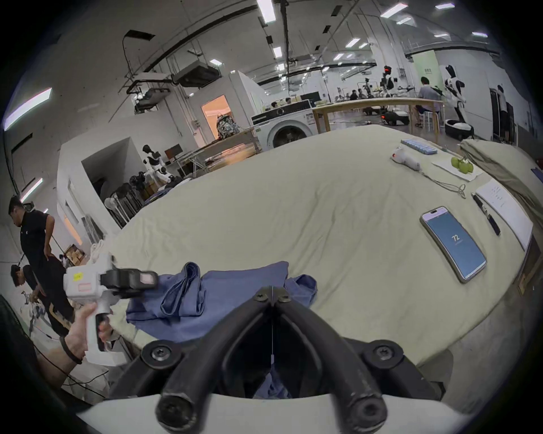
**Question:** Along the viewing direction, how far away is the spot at (292, 159), in mm?
**Answer:** 709

**Question:** Along the viewing direction, how far away is the spot at (206, 114), in mm?
**Answer:** 5547

**Question:** Along the viewing direction, how far away is the spot at (333, 149), in mm?
**Answer:** 651

**Question:** Along the viewing direction, how far away is the spot at (218, 204), in mm?
**Answer:** 578

**Question:** Along the viewing direction, how far away is the spot at (220, 253), in mm?
**Answer:** 355

